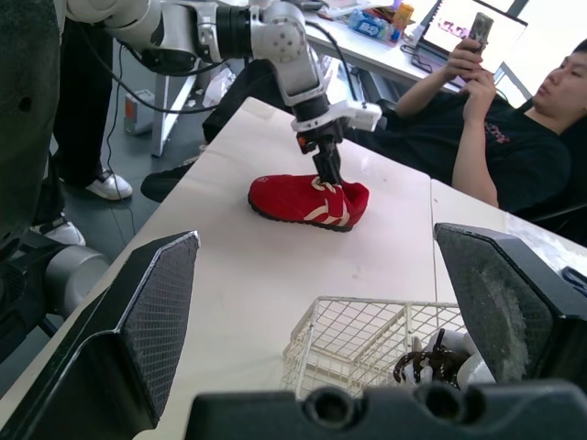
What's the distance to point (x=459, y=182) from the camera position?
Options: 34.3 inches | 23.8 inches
34.3 inches
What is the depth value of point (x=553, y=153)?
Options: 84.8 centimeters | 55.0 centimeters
84.8 centimeters
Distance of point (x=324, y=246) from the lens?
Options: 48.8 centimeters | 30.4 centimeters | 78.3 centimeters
48.8 centimeters
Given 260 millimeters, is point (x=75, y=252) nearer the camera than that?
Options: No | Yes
No
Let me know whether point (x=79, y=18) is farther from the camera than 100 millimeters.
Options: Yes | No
Yes
